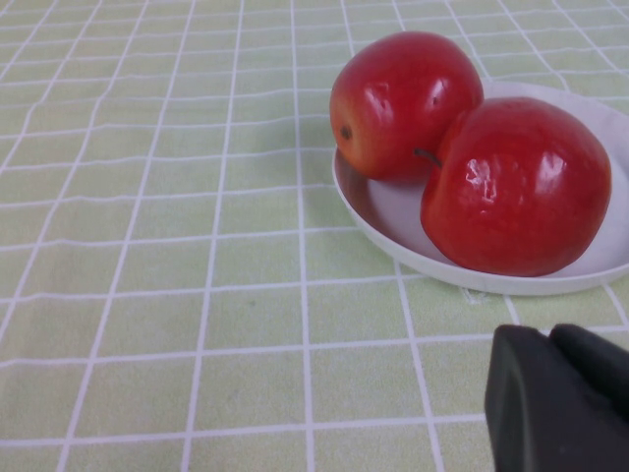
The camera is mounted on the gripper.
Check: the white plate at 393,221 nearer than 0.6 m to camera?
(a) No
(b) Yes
(b)
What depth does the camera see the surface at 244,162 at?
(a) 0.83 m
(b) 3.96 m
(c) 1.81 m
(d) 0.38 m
(d)
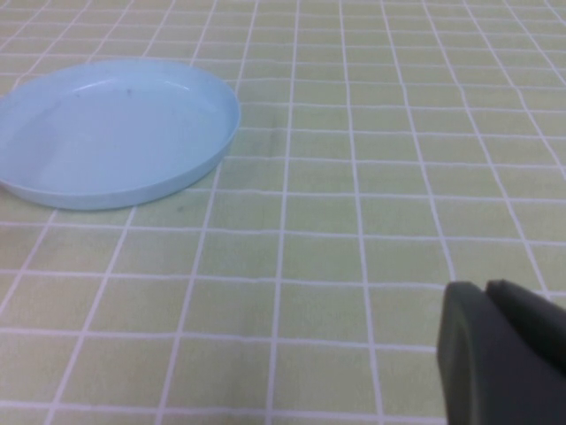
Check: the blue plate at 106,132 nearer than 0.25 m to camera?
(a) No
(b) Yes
(a)
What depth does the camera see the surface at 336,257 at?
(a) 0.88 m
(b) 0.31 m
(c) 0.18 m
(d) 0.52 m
(b)
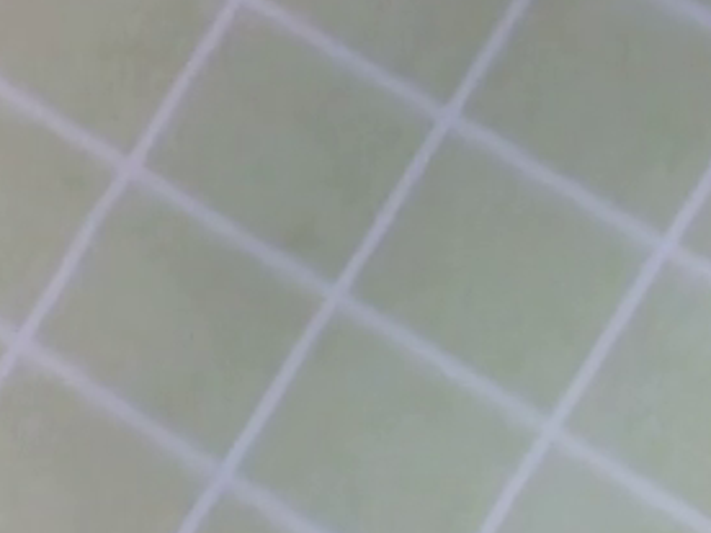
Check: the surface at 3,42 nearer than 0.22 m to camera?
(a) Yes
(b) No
(b)
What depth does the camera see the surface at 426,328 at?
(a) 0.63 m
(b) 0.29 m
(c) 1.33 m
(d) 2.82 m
(b)
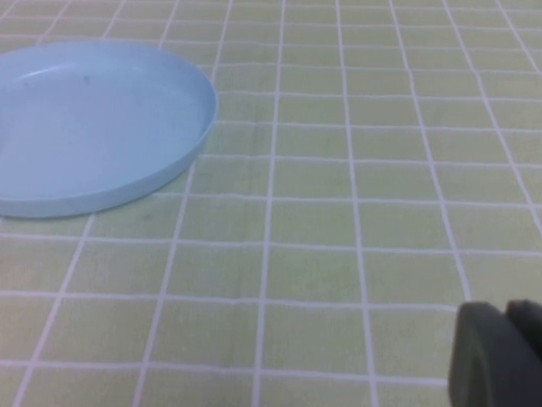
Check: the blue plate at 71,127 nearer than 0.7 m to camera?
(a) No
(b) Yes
(b)
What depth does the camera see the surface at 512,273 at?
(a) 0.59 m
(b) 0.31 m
(b)
